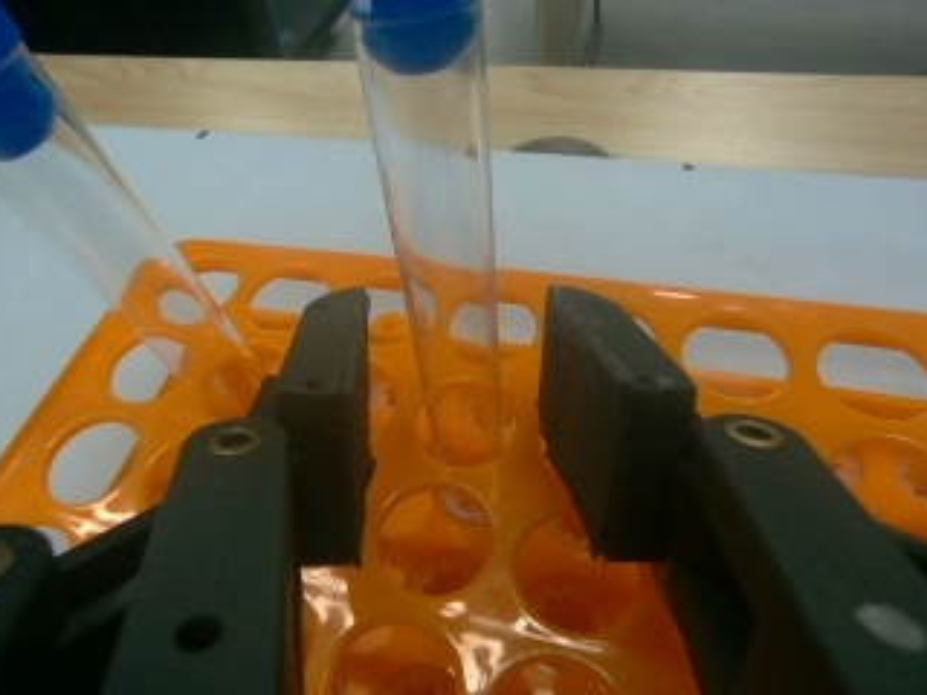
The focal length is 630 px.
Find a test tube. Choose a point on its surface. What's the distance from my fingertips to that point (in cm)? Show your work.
Where the fingertips would meet: at (460, 383), depth: about 11.2 cm
Test tube: at (418, 36), depth: about 6.4 cm
Ahead = object depth - fingertip depth = 6.4 - 11.2 = -4.8 cm
Right of the fingertips: about -0.8 cm
Down from the fingertips: about -3.8 cm
Total distance = sqrt(ahead^2 + right^2 + down^2) = sqrt((-4.8)^2 + (-0.8)^2 + (-3.8)^2) = 6.2 cm
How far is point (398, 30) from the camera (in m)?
0.064
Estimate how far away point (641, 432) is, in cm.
7.2
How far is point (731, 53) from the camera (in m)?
1.517
